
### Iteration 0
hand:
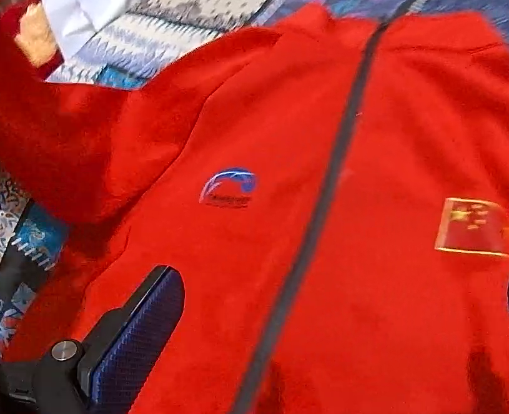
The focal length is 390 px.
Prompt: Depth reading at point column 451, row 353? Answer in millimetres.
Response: 186

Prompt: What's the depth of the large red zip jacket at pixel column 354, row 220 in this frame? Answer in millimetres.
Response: 251


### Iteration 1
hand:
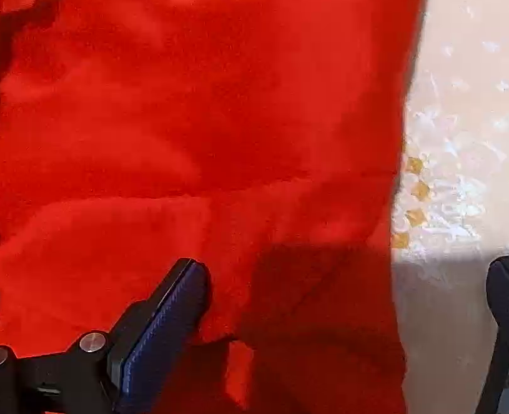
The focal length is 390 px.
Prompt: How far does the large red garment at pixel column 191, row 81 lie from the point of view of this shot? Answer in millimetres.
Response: 142

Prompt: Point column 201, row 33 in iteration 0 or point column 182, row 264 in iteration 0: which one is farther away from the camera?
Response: point column 201, row 33 in iteration 0

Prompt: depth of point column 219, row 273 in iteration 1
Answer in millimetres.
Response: 121

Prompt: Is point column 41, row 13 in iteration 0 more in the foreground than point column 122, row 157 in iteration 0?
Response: no

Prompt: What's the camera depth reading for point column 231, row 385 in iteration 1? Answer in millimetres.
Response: 117

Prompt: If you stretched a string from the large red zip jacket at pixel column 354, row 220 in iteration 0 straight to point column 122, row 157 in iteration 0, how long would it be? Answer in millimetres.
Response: 258

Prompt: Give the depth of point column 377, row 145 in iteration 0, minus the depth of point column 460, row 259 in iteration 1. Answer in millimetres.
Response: 154

